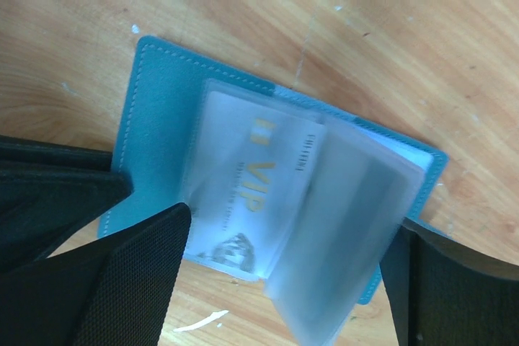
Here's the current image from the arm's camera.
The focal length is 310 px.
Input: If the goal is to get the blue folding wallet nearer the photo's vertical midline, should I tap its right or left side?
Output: left
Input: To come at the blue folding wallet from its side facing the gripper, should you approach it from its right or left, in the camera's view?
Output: right
